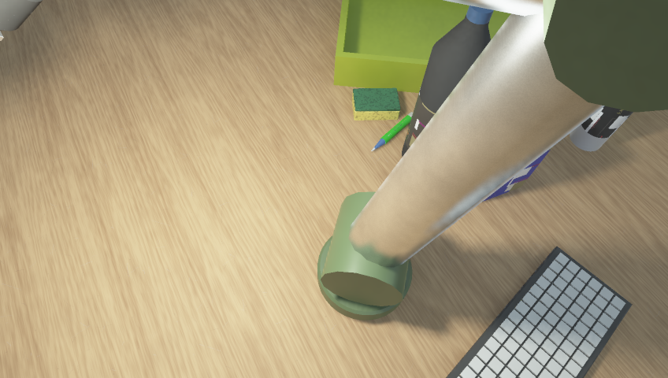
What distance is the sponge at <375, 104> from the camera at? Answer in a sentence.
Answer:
Along the camera's viewing axis, the sponge at <375, 104> is 805 mm out.
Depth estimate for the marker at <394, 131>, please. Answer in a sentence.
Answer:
From where the picture was taken, the marker at <394, 131> is about 795 mm away.
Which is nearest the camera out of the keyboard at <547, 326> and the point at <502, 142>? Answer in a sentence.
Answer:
Of the keyboard at <547, 326> and the point at <502, 142>, the camera is closer to the point at <502, 142>.
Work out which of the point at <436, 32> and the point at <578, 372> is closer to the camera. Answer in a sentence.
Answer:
When the point at <436, 32> and the point at <578, 372> are compared by distance to the camera, the closer is the point at <578, 372>.
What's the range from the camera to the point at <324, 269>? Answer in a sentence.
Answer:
The camera sees the point at <324, 269> at a depth of 547 mm.
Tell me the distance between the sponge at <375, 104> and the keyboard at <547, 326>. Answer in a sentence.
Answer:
The direct distance between the sponge at <375, 104> and the keyboard at <547, 326> works out to 469 mm.
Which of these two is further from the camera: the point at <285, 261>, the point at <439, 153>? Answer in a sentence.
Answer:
In terms of distance to the camera, between the point at <285, 261> and the point at <439, 153> the larger belongs to the point at <285, 261>.
